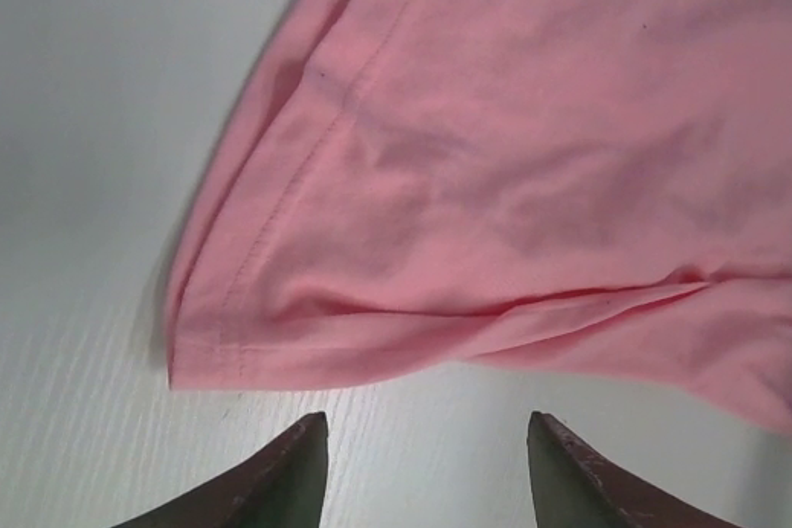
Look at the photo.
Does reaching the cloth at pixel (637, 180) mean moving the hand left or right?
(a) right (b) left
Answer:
(a) right
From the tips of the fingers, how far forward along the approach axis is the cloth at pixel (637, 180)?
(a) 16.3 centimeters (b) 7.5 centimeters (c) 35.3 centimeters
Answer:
(a) 16.3 centimeters
